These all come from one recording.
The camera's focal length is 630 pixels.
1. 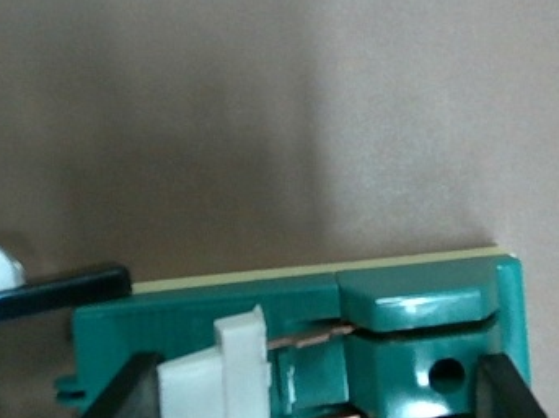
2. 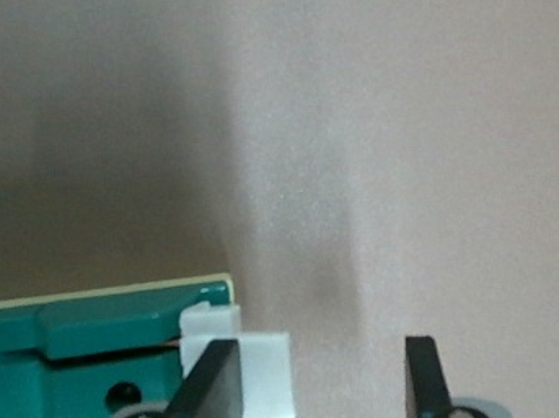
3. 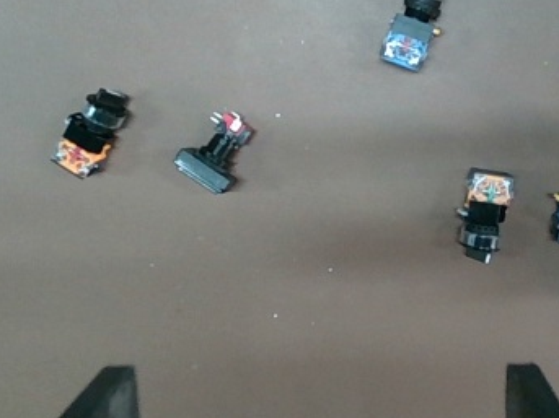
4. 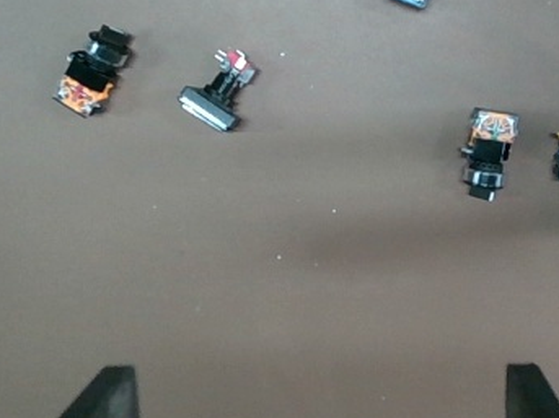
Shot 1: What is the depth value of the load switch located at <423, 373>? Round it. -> Roughly 6 in.
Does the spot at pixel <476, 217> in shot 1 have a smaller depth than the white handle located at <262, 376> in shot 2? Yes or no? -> No.
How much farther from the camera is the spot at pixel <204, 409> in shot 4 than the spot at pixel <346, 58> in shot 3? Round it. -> 5 in.
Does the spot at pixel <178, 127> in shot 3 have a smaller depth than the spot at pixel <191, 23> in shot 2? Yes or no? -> No.
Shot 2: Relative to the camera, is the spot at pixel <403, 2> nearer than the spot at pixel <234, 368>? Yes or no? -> No.
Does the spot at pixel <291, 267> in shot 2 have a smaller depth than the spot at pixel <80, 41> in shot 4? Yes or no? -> Yes.
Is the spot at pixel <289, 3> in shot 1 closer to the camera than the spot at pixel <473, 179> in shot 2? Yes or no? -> Yes.
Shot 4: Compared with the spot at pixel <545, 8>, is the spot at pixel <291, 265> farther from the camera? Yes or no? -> Yes.
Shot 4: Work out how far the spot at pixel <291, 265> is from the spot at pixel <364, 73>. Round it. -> Roughly 7 in.
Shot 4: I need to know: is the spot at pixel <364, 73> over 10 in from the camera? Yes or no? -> Yes.
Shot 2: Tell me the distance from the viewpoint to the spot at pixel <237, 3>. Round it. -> Roughly 8 in.
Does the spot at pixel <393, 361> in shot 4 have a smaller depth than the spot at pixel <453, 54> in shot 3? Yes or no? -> No.
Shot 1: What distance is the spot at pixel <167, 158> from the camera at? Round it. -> Roughly 8 in.
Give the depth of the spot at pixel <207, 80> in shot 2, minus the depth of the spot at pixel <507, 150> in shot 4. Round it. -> -12 in.
